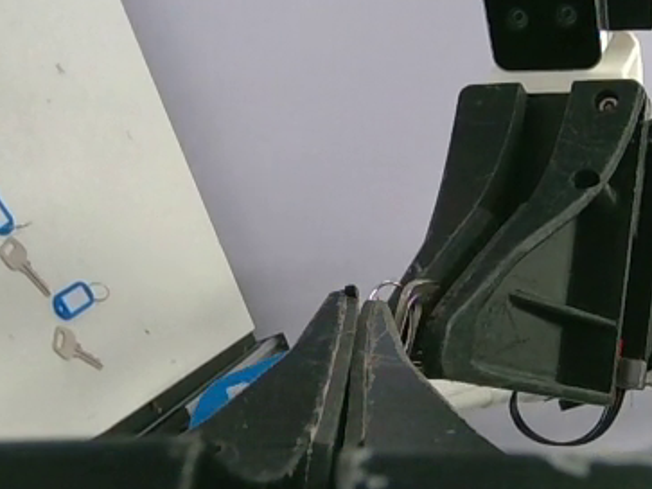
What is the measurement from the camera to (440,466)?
0.110 ft

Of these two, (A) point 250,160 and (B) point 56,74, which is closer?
(B) point 56,74

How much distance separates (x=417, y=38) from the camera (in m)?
0.82

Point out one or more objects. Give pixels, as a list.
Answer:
- thin wire keyring [388, 288]

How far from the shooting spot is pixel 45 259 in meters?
0.57

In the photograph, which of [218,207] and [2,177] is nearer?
[2,177]

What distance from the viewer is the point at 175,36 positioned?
0.90m

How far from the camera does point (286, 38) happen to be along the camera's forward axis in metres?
0.86

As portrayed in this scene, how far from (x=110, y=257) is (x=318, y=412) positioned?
0.60 meters

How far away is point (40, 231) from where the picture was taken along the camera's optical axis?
57.8 cm

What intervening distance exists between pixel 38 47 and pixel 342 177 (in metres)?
0.36

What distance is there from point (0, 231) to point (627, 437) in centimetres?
69.5

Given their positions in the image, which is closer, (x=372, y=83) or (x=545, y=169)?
(x=545, y=169)

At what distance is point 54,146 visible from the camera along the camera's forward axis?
2.080 ft

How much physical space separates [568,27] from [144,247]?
53.9cm

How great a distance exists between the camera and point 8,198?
55.6cm

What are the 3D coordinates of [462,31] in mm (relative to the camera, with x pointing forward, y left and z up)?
(808, -159, 248)

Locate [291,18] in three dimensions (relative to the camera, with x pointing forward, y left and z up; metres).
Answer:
(0.859, 0.041, 0.274)
